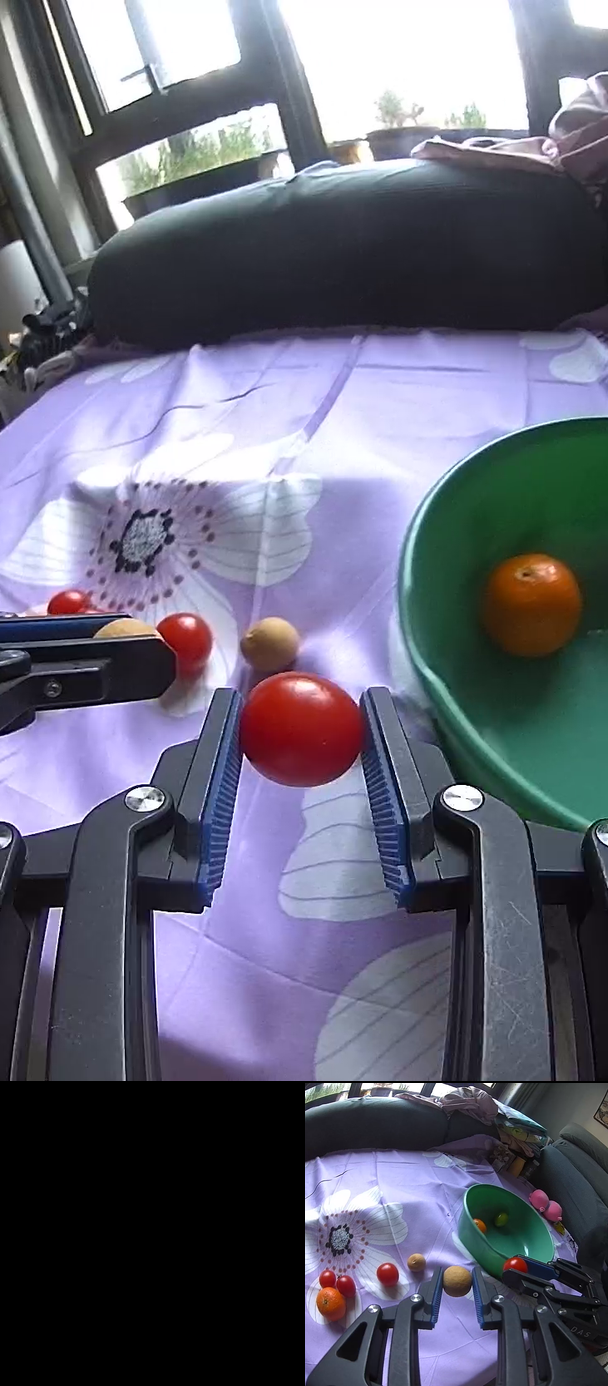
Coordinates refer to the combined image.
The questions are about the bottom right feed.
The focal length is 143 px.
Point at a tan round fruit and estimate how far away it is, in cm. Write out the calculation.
Position in the image: (457, 1281)
Endpoints: (457, 1265), (457, 1297)
Span in the image = 1297 - 1265 = 32 px
True span: about 2.6 cm
Depth = focal length * true span / span in the image = 143 * 2.6 / 32 = 11.6 cm
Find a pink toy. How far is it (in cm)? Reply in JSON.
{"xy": [546, 1204], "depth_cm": 53.0}
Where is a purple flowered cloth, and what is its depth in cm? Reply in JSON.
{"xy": [403, 1181], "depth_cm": 31.2}
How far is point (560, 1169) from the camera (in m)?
0.610
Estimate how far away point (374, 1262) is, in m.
0.181
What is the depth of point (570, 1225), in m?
0.579
